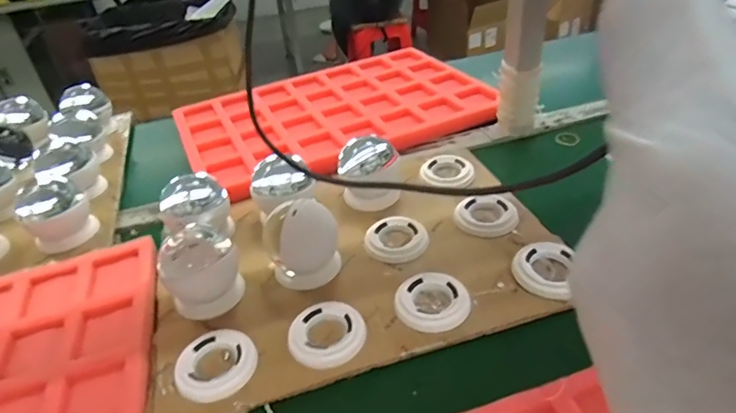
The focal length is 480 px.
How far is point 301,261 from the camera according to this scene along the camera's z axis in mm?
491

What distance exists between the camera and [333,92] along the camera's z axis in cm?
87.0

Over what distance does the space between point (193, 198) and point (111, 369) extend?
18.5cm

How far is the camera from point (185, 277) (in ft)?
1.518

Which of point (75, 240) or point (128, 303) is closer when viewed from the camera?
point (128, 303)

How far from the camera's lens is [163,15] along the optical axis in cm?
226.5

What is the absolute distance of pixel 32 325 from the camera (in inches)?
18.97

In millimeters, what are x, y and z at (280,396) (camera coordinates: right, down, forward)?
(-76, 164, 413)

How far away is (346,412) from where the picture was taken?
398mm

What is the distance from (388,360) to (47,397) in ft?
0.983

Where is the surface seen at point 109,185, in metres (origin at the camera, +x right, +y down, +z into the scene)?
(-0.380, -0.031, 0.704)

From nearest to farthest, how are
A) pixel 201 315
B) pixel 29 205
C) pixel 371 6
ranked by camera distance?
1. pixel 201 315
2. pixel 29 205
3. pixel 371 6

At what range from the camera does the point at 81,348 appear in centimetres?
45.7

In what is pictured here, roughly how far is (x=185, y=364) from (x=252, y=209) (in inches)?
9.52

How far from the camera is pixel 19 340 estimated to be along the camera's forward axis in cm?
46.9

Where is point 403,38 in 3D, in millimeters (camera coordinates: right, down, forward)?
(171, -813, 2361)

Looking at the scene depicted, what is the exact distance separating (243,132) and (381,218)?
0.304m

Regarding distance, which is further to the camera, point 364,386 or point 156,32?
point 156,32

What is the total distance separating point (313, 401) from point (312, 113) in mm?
507

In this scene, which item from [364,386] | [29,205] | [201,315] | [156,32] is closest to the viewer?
[364,386]

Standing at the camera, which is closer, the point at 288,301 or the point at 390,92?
the point at 288,301

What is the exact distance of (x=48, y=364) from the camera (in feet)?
1.457

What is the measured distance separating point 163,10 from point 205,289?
218.0 centimetres
